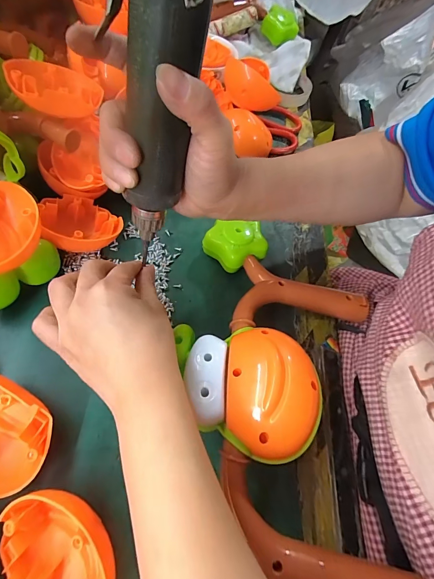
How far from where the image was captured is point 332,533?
0.27 m

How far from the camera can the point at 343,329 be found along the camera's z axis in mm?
347

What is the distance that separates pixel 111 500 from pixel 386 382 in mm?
228

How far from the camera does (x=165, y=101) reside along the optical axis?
14.2 cm

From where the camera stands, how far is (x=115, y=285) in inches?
8.02

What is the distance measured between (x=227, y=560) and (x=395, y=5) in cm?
155.5

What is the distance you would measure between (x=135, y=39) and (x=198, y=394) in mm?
229

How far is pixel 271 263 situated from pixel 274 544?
0.24 meters

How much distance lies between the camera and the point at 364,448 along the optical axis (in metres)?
0.28

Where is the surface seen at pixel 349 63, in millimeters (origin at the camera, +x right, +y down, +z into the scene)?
(432, -743, 979)

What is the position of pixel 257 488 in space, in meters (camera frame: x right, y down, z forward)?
(0.030, 0.160, 0.280)

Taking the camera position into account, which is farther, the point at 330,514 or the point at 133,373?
the point at 330,514

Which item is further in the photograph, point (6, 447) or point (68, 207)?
point (68, 207)

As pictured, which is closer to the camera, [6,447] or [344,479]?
[6,447]

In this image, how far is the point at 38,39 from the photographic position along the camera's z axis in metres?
0.32

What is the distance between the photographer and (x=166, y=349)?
21.0 cm

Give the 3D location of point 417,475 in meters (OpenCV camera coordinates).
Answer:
(0.124, 0.114, 0.225)

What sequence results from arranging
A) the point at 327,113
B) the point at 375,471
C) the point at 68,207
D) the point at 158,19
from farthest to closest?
the point at 327,113
the point at 68,207
the point at 375,471
the point at 158,19

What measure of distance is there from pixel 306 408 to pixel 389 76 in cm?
114.8

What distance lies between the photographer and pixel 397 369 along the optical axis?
0.24m

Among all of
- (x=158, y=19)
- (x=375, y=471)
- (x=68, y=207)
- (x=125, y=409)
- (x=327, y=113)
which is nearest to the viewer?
(x=158, y=19)

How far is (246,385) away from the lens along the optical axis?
23.4 centimetres

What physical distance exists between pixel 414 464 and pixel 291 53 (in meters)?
0.65
